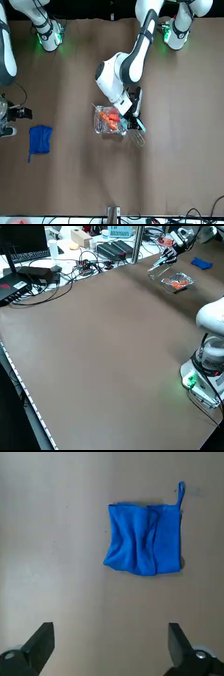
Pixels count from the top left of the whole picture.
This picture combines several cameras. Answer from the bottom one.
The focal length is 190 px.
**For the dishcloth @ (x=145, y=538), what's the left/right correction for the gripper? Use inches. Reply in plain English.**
Measured left/right from the fingertips, the dishcloth @ (x=145, y=538) sits 2.1 in to the right.

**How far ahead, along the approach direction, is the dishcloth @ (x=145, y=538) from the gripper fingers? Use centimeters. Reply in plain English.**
Along the gripper's pointing direction, the dishcloth @ (x=145, y=538) lies ahead of the fingertips by 25.1 cm.

